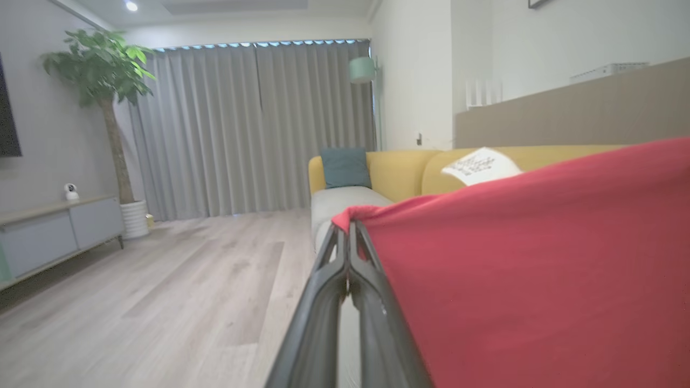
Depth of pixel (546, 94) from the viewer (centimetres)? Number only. 100
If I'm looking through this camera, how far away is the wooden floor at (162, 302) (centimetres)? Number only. 138
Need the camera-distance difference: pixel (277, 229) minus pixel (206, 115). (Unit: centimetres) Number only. -60
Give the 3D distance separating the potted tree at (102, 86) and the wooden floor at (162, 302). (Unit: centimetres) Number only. 229
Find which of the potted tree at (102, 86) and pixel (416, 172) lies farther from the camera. potted tree at (102, 86)
